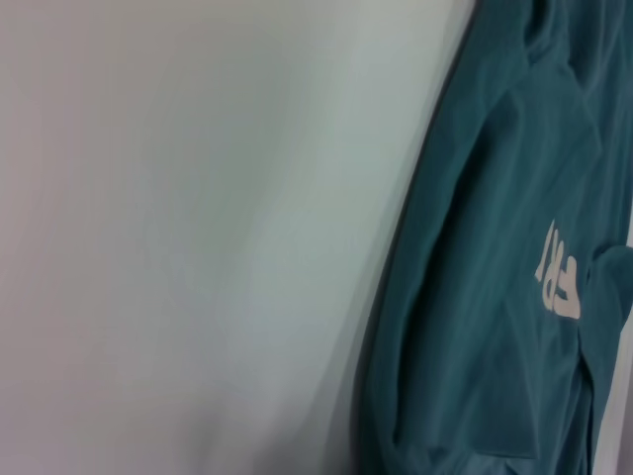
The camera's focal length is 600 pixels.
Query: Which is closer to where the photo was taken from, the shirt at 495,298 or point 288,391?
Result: Point 288,391
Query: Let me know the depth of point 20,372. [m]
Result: 0.101 m
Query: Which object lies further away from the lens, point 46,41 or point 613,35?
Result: Point 613,35
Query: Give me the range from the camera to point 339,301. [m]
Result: 0.182 m
